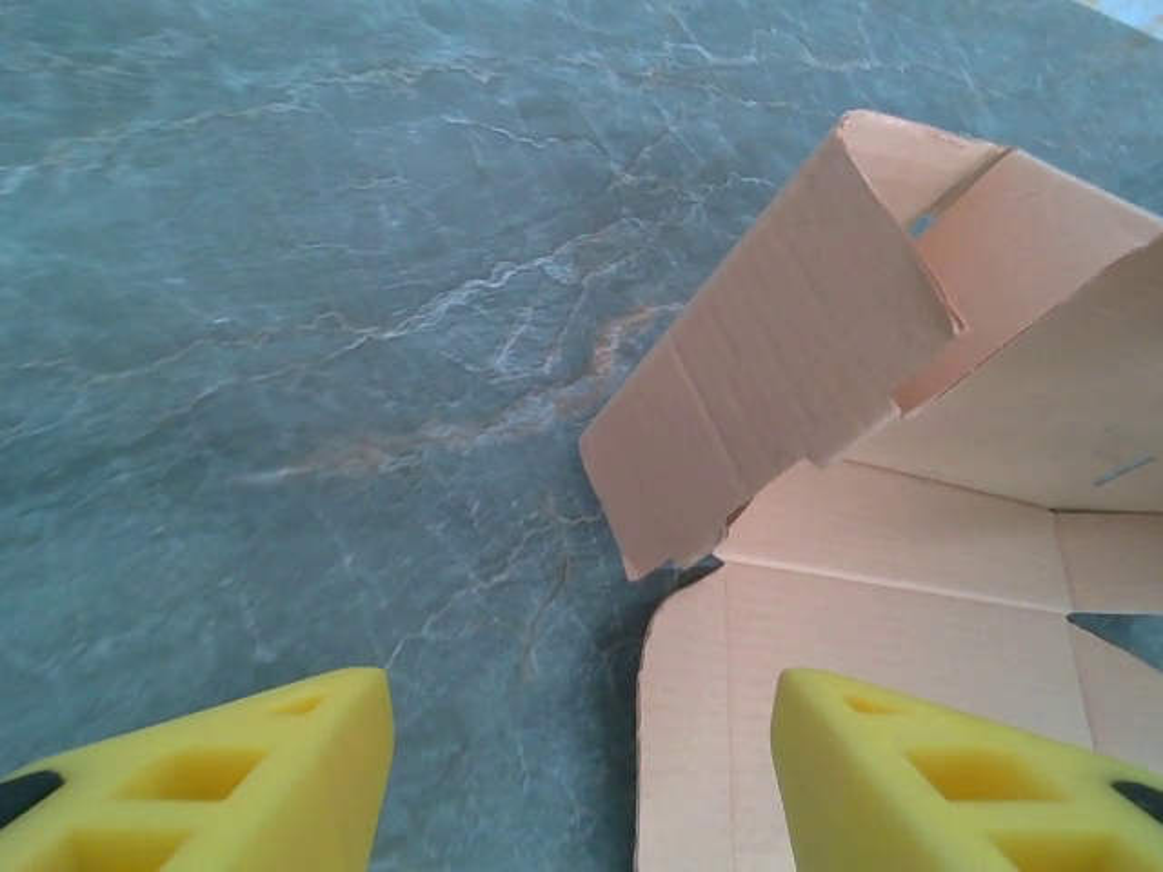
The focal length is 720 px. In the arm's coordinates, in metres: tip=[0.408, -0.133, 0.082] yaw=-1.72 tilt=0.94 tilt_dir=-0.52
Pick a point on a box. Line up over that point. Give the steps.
Box: pixel (854, 544)
Going straight down, the gripper lands at: (441, 718)
Gap right in the picture ≈ 0.119 m
Gap up in the picture ≈ 0.048 m
Picture right, in the arm's axes = (cos(yaw), sin(yaw)) = (cos(-1.72), sin(-1.72)) = (-0.149, -0.989)
Picture up, in the arm's axes = (-sin(yaw), cos(yaw)) = (0.989, -0.149)
Move = gap right × picture right + gap up × picture up = 0.119 × (-0.149, -0.989) + 0.048 × (0.989, -0.149) = (0.030, -0.125) m
Goal = tip + move = (0.408, -0.133) + (0.030, -0.125) = (0.438, -0.258) m
Distance to move = √(0.030² + (-0.125)²) = 0.129 m
Lined up already (within 0.02 m)? 0.129 ≥ 0.02, so no
